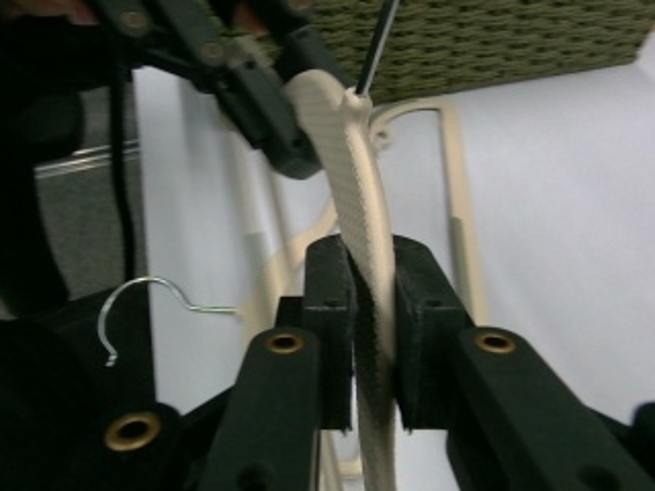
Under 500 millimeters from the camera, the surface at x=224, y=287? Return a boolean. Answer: true
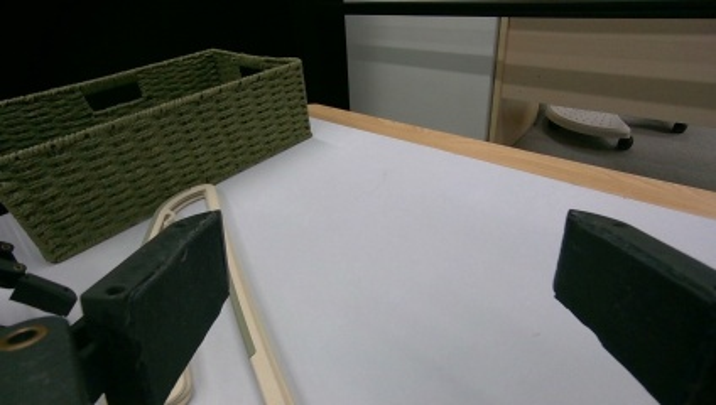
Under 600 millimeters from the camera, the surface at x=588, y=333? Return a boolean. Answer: true
